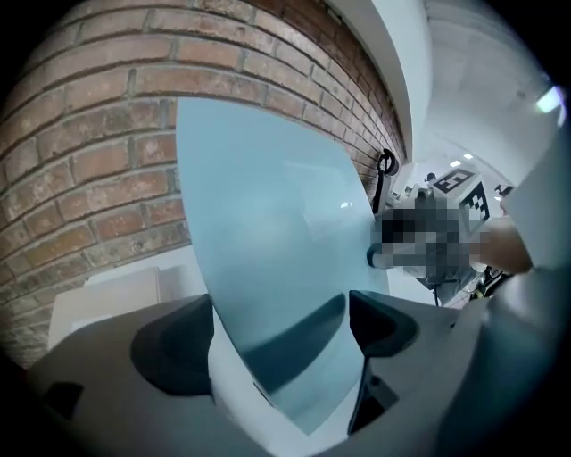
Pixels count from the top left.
depth at the folder located at column 267, row 223: 73 mm
the spot at pixel column 208, row 195 camera depth: 61 mm
farthest of the spot at pixel column 353, row 229 and the spot at pixel column 273, row 285: the spot at pixel column 353, row 229
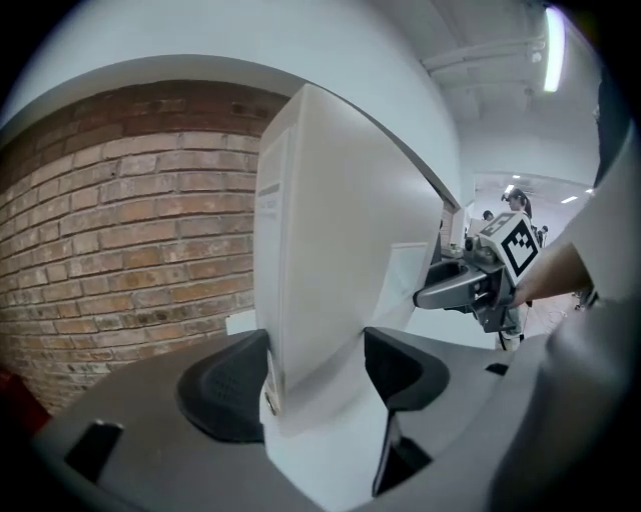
depth at the box located at column 331, row 230: 61 mm
the spot at pixel column 221, row 155 camera depth: 326 mm
farthest of the spot at pixel column 239, row 307 and the spot at pixel column 284, row 363: the spot at pixel column 239, row 307
